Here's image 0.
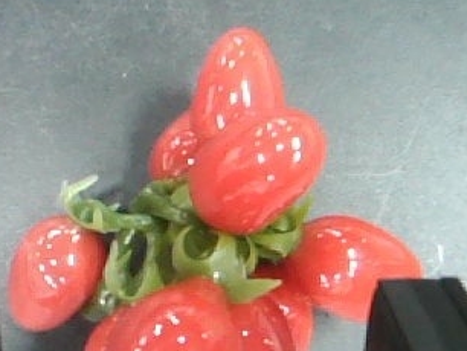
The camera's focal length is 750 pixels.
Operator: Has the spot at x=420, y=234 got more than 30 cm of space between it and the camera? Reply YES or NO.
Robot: NO
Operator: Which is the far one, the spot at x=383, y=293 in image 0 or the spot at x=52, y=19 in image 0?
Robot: the spot at x=52, y=19 in image 0
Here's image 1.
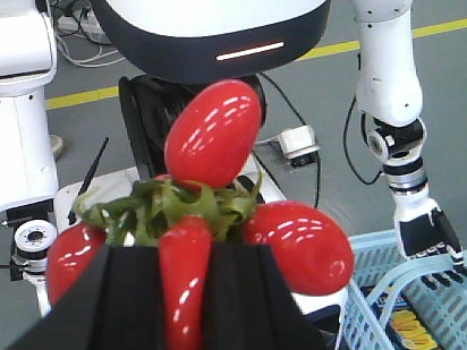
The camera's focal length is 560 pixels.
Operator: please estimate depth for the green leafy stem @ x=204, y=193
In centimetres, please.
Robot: 14.0 cm
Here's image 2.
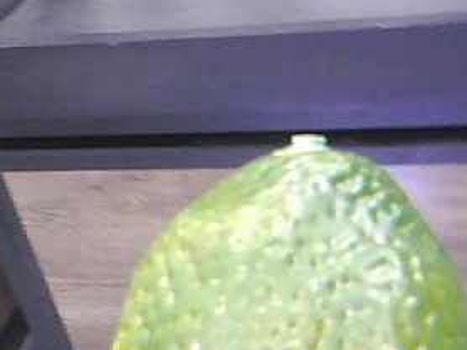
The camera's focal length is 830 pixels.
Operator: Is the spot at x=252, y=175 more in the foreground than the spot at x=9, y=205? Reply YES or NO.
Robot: YES
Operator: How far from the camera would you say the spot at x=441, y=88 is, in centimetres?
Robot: 89.1 cm
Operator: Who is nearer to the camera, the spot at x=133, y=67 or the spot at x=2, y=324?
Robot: the spot at x=133, y=67
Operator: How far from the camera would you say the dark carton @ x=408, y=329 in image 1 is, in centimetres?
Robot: 110.8 cm
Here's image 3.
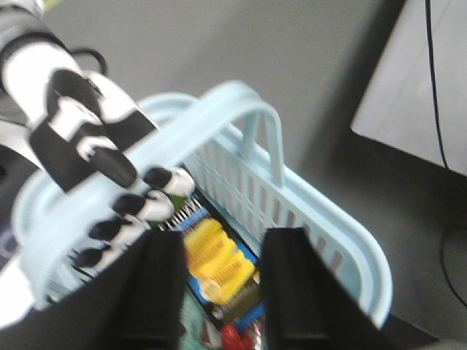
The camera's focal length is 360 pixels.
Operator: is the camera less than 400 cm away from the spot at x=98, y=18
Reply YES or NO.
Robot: YES
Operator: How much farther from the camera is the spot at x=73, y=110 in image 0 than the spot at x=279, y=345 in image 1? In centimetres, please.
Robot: 9.1 cm
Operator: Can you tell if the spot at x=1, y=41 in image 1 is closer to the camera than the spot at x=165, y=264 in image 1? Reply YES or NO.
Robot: NO
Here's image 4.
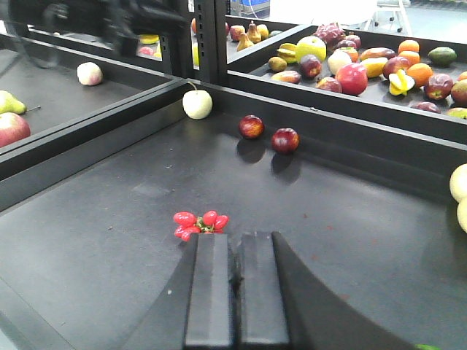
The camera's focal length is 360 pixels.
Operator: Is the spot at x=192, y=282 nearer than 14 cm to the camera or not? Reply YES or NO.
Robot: YES
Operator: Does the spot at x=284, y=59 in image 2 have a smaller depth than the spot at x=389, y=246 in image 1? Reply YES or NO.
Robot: YES
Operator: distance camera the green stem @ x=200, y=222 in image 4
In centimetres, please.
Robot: 59.5 cm
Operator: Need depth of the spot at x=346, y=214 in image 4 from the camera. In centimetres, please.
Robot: 65.2 cm
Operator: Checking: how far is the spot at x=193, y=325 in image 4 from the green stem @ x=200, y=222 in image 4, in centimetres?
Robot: 52.3 cm
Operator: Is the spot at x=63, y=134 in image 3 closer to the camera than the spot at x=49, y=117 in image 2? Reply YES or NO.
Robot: YES
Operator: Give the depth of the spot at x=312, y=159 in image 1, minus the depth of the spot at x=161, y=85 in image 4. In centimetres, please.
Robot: 65.5 cm
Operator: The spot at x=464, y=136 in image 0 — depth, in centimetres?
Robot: 19.2 cm
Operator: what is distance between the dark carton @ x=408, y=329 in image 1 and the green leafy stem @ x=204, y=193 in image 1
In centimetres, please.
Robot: 106.2 cm
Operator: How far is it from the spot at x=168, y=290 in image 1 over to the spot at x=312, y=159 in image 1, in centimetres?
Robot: 159.2 cm
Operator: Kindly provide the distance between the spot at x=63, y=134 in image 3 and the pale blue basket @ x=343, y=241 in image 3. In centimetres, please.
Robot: 22.7 cm
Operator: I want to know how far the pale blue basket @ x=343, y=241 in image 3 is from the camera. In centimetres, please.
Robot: 29.9 cm
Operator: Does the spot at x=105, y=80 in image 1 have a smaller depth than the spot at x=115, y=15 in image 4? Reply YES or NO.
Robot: NO
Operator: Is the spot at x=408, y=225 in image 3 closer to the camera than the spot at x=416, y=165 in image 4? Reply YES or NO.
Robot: NO
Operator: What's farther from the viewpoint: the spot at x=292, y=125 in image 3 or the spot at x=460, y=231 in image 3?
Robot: the spot at x=292, y=125 in image 3
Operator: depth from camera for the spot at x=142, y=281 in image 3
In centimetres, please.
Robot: 8.8 cm
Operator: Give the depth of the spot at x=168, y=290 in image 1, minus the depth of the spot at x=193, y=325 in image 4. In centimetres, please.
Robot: 3.4 cm
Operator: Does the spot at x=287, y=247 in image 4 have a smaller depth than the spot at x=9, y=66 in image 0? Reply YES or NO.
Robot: YES
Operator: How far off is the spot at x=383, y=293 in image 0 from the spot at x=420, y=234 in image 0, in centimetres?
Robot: 8.4 cm
